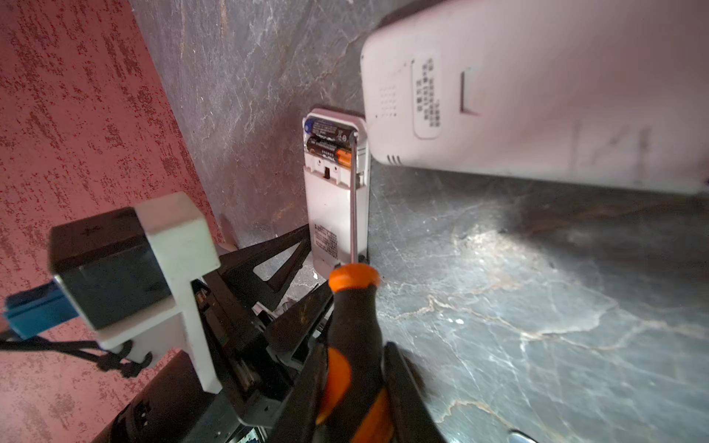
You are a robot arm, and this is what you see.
### depth of point (x=280, y=180)
25.0 centimetres

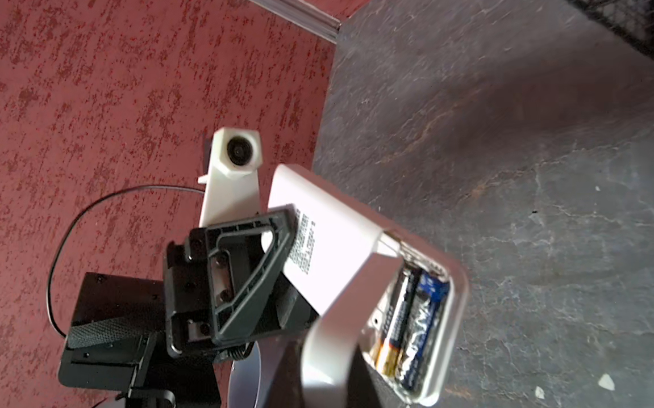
### depth of point (x=618, y=238)
27.7 centimetres

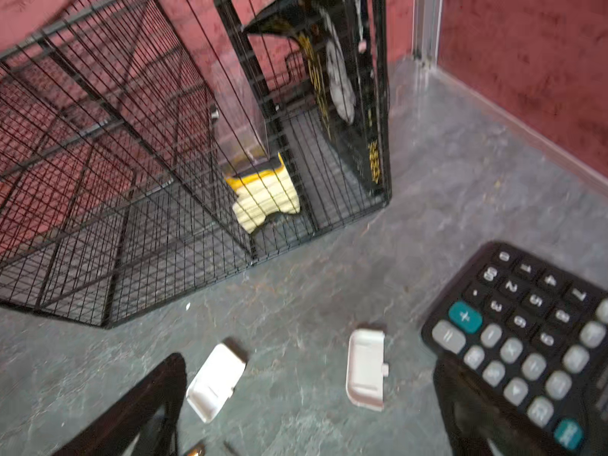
### depth of point (x=462, y=127)
33.6 centimetres

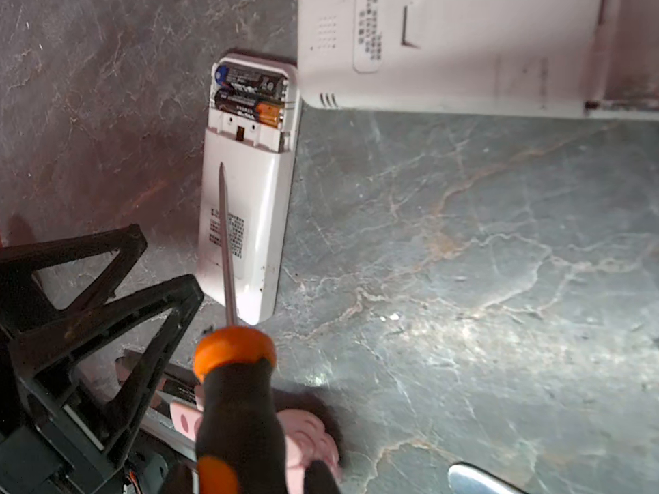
### depth of point (x=98, y=482)
17.5 centimetres

